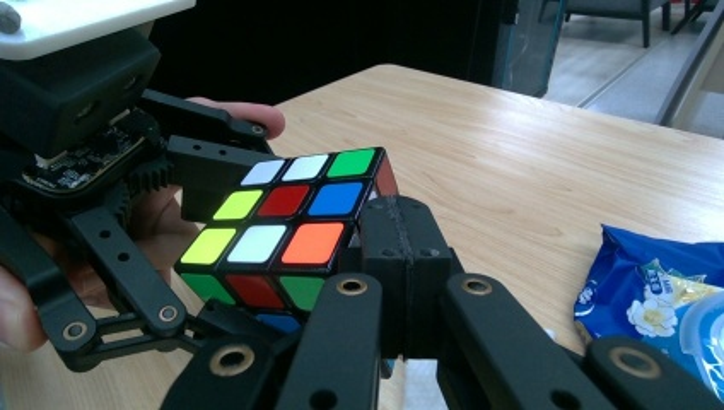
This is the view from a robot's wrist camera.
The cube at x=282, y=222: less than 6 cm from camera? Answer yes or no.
no
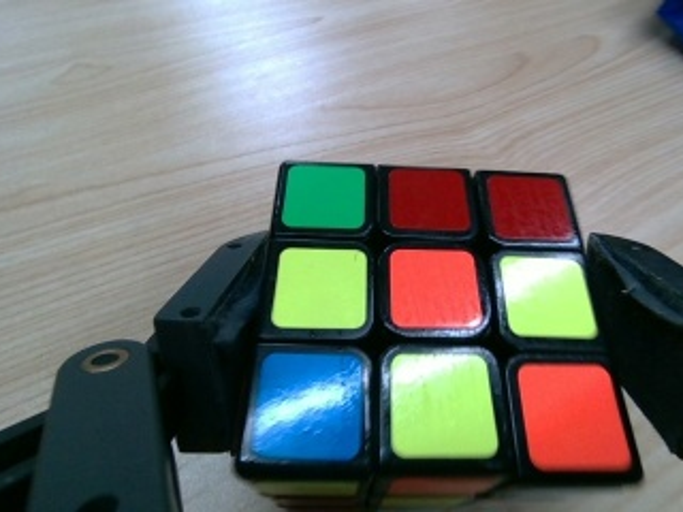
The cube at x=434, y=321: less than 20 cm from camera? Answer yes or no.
yes
